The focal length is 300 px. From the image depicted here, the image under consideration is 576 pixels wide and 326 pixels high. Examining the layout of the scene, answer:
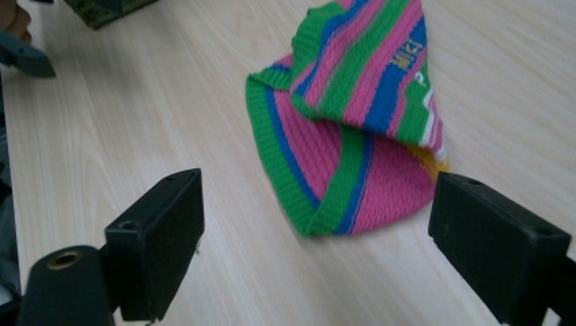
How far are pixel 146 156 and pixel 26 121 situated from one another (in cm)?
14.6

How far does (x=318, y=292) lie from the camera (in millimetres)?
180

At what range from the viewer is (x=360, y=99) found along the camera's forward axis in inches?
7.53

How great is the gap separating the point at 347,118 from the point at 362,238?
0.077 meters

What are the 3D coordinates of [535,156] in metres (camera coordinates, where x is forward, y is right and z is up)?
(0.193, 0.163, 0.004)

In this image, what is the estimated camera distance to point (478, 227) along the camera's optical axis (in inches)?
2.92

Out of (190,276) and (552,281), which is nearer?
(552,281)

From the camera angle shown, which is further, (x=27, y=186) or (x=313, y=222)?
(x=27, y=186)

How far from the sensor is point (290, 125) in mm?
230

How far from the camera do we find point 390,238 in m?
0.187

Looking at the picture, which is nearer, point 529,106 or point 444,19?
point 529,106

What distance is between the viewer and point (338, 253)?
18.8 centimetres

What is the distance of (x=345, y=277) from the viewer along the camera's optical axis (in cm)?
18.1

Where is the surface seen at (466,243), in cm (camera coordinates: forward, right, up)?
(7.9, 4.8, -2.2)

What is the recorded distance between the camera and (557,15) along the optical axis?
0.775ft

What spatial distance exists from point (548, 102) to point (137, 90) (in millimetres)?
335

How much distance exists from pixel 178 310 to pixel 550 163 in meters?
0.258
